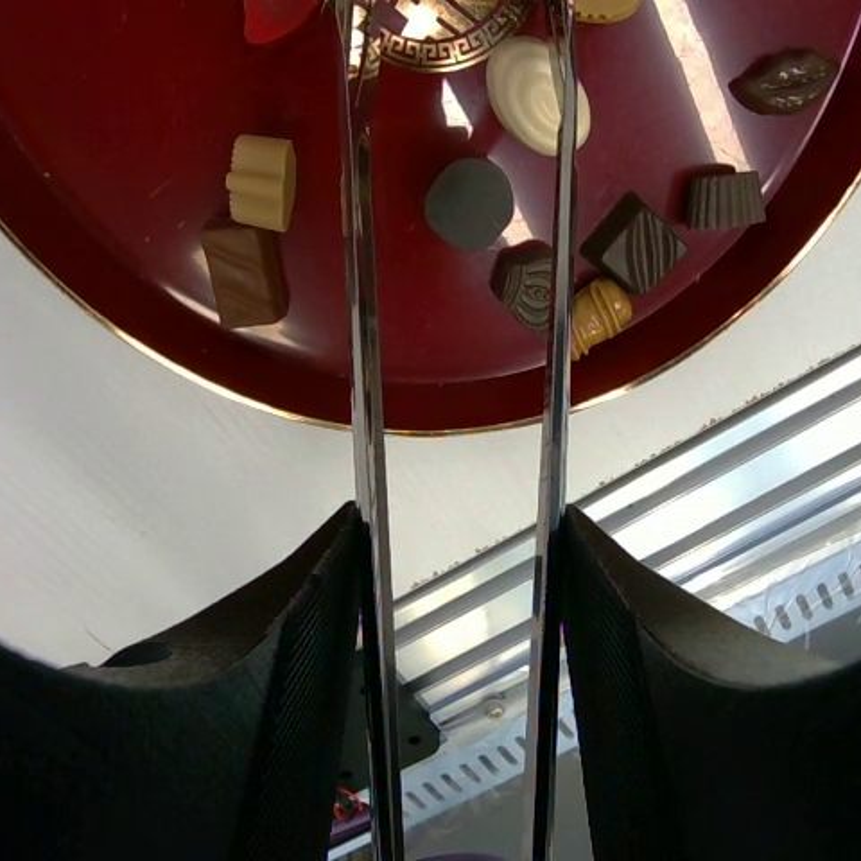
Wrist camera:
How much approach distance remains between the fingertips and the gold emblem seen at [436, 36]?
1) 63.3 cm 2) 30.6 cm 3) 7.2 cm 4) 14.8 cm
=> 4) 14.8 cm
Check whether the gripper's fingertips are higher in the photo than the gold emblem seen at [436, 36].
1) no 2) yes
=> 1) no
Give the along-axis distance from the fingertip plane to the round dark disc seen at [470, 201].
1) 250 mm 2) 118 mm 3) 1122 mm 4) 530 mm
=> 2) 118 mm
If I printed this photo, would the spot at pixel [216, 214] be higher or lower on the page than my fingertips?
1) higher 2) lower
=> 1) higher
